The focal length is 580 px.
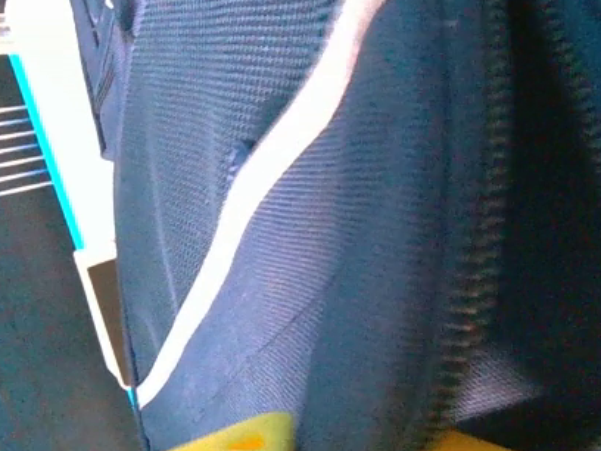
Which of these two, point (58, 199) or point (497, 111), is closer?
point (497, 111)

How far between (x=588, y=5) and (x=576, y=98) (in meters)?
0.013

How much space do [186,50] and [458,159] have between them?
80 millimetres

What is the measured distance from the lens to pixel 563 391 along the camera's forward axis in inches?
3.20

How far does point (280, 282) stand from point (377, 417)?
41 mm

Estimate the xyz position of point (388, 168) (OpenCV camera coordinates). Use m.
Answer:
(0.011, -0.007, 0.074)

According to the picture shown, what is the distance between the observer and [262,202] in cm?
11.0

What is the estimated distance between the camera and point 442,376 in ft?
0.231

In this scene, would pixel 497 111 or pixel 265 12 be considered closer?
pixel 497 111

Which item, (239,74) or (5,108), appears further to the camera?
(5,108)

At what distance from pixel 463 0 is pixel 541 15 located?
0.044 ft

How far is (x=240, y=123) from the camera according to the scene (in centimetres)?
11.4

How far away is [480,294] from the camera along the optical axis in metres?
0.071

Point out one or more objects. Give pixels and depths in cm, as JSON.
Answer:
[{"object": "zipper teeth", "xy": [478, 235], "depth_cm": 7.0}]

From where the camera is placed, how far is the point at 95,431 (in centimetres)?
75.8

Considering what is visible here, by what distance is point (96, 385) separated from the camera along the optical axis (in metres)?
0.770

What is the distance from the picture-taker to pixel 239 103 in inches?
4.43

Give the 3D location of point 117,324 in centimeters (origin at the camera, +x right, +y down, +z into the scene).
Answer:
(-19.1, 10.4, 60.9)
